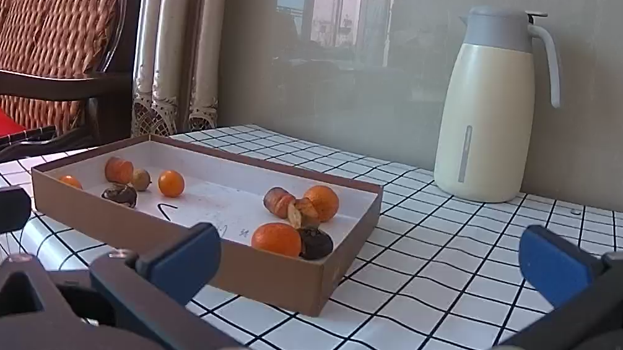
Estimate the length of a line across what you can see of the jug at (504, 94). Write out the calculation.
Physical size ≈ 27.7 cm
Edge pixels: (476, 201), (526, 11)
Apparent size = √((526 − 476)² + (201 − 11)²) = 196 px
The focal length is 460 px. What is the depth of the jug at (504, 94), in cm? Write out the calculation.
Depth = focal length × physical size / apparent size = 460 × 27.7 / 196 = 65.0 cm
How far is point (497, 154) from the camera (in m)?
0.623
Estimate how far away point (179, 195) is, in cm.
50.8
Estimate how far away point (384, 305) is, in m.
0.356
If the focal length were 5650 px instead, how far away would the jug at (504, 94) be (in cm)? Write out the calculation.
Depth = focal length × physical size / apparent size = 5650 × 27.7 / 196 = 798.5 cm
